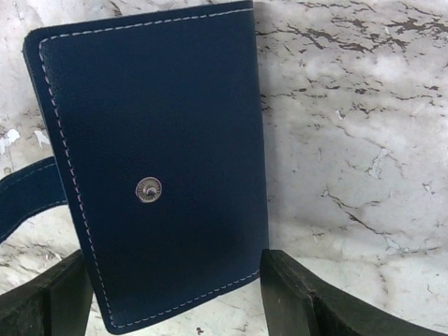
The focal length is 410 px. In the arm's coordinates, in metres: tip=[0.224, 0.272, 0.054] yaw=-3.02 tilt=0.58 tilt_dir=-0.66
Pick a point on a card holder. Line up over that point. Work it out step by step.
Card holder: pixel (161, 157)
Where the gripper would land: (178, 257)
Gap right in the picture ~ -0.004 m
Gap up in the picture ~ 0.040 m
Picture right, in the arm's axes = (cos(yaw), sin(yaw)) = (cos(-3.02), sin(-3.02)) = (-0.993, -0.121)
Picture up, in the arm's axes = (-sin(yaw), cos(yaw)) = (0.121, -0.993)
Move = gap right * picture right + gap up * picture up = -0.004 * (-0.993, -0.121) + 0.040 * (0.121, -0.993) = (0.009, -0.039) m
Target = tip + move = (0.224, 0.272) + (0.009, -0.039) = (0.233, 0.233) m
Length of the move = sqrt(0.009**2 + (-0.039)**2) = 0.040 m
Lined up before moving (within 0.02 m)? 0.040 >= 0.02, so no
